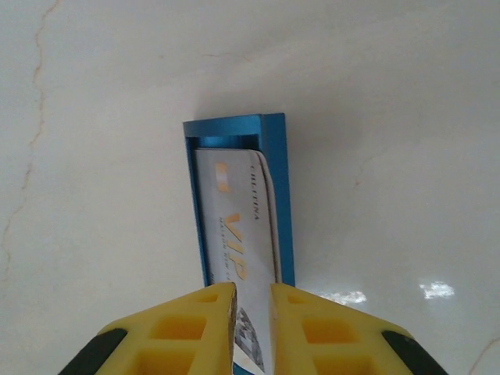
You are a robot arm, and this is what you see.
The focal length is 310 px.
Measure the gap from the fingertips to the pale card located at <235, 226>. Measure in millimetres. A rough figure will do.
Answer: Distance is 29 mm.
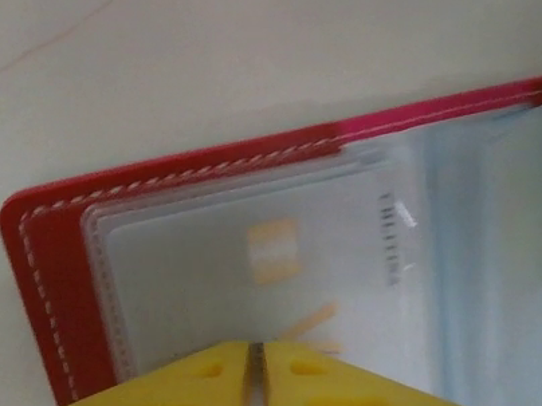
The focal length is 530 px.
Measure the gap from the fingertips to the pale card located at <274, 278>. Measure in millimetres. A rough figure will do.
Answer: Distance is 16 mm.
